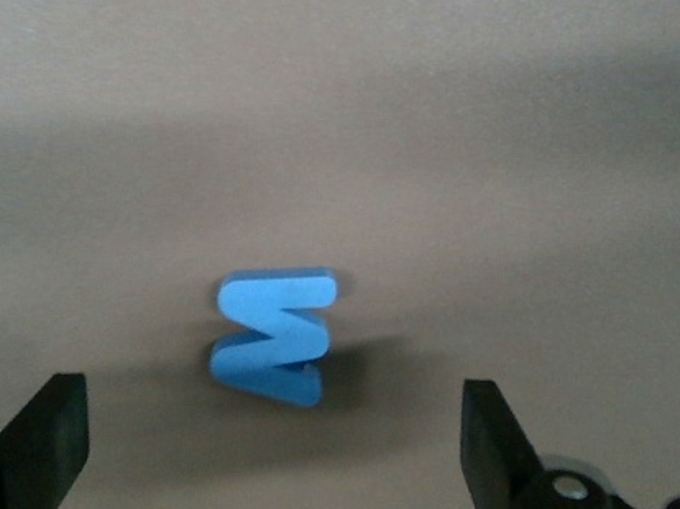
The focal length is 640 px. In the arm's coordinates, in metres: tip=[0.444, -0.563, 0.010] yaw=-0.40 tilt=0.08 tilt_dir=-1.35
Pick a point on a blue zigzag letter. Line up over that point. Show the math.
Blue zigzag letter: pixel (265, 360)
Going straight down, the gripper lands at: (276, 387)
Offset right in the image ≈ -0.003 m
Offset up in the image ≈ 0.009 m
Image right, in the arm's axes = (cos(yaw), sin(yaw)) = (cos(-0.40), sin(-0.40)) = (0.921, -0.389)
Image up, in the arm's axes = (-sin(yaw), cos(yaw)) = (0.389, 0.921)
Move = offset right * image right + offset up * image up = -0.003 * (0.921, -0.389) + 0.009 * (0.389, 0.921) = (0.001, 0.009) m
Target = tip + move = (0.444, -0.563) + (0.001, 0.009) = (0.445, -0.554) m
Distance to move = sqrt(0.001^2 + 0.009^2) = 0.009 m
Already lined up (within 0.02 m)? 0.009 < 0.02, so yes
